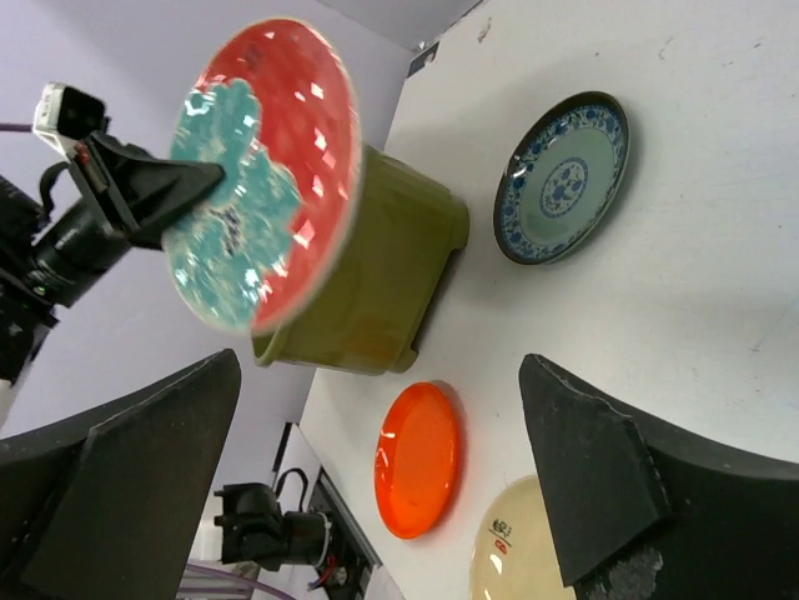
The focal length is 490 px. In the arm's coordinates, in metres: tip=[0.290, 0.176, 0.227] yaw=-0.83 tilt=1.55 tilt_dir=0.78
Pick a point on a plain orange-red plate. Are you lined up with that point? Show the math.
Plain orange-red plate: at (417, 456)
Going straight down, the gripper lands at: (760, 474)
Offset right in the picture ~ -0.301 m
Offset up in the picture ~ 0.099 m
Picture right, in the arm's axes = (cos(yaw), sin(yaw)) = (cos(-0.83), sin(-0.83)) = (0.675, -0.738)
Picture up, in the arm's axes = (-sin(yaw), cos(yaw)) = (0.738, 0.675)
Move = offset right * picture right + offset up * picture up = -0.301 * (0.675, -0.738) + 0.099 * (0.738, 0.675) = (-0.130, 0.289) m
Goal = tip + move = (0.290, 0.176) + (-0.130, 0.289) = (0.160, 0.465) m
Length of the move = sqrt((-0.130)**2 + 0.289**2) = 0.317 m
Lined up (within 0.02 m)? 0.317 >= 0.02, so no
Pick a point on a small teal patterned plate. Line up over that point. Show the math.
Small teal patterned plate: at (564, 171)
Going straight down, the gripper lands at: (760, 474)
Offset right in the picture ~ -0.045 m
Offset up in the picture ~ 0.269 m
Picture right, in the arm's axes = (cos(yaw), sin(yaw)) = (cos(-0.83), sin(-0.83)) = (0.675, -0.738)
Picture up, in the arm's axes = (-sin(yaw), cos(yaw)) = (0.738, 0.675)
Move = offset right * picture right + offset up * picture up = -0.045 * (0.675, -0.738) + 0.269 * (0.738, 0.675) = (0.168, 0.215) m
Goal = tip + move = (0.290, 0.176) + (0.168, 0.215) = (0.458, 0.391) m
Length of the move = sqrt(0.168**2 + 0.215**2) = 0.273 m
Lined up already (within 0.02 m)? 0.273 >= 0.02, so no
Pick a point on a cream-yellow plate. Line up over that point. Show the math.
Cream-yellow plate: at (514, 561)
Going straight down, the gripper lands at: (760, 474)
Offset right in the picture ~ -0.180 m
Offset up in the picture ~ -0.014 m
Picture right, in the arm's axes = (cos(yaw), sin(yaw)) = (cos(-0.83), sin(-0.83)) = (0.675, -0.738)
Picture up, in the arm's axes = (-sin(yaw), cos(yaw)) = (0.738, 0.675)
Move = offset right * picture right + offset up * picture up = -0.180 * (0.675, -0.738) + (-0.014) * (0.738, 0.675) = (-0.132, 0.123) m
Goal = tip + move = (0.290, 0.176) + (-0.132, 0.123) = (0.158, 0.299) m
Length of the move = sqrt((-0.132)**2 + 0.123**2) = 0.180 m
Lined up already (within 0.02 m)? 0.180 >= 0.02, so no
